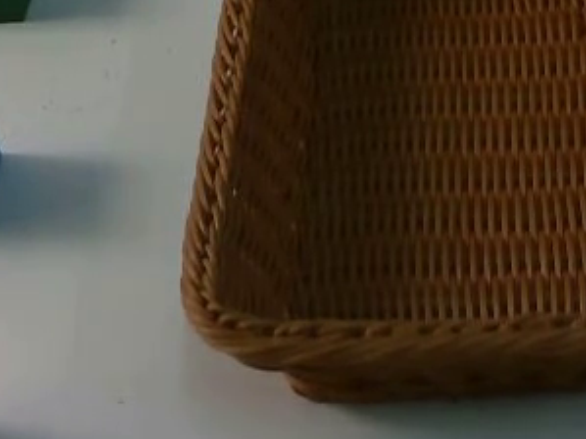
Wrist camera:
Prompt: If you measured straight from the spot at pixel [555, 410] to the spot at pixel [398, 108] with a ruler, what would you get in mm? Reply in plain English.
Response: 179 millimetres

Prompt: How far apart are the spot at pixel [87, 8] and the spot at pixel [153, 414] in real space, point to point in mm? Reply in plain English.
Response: The distance is about 270 millimetres.

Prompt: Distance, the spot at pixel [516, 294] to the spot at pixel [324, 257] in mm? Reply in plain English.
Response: Just about 84 millimetres.

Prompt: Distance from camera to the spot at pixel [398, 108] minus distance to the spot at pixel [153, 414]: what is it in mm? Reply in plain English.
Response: My estimate is 95 millimetres.

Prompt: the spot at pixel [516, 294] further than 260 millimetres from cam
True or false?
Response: true

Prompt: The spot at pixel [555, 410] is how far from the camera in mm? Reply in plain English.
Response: Looks like 447 millimetres.

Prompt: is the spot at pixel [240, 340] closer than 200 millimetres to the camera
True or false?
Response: false

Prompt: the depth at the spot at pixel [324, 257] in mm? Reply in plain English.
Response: The spot at pixel [324, 257] sits about 510 millimetres away.

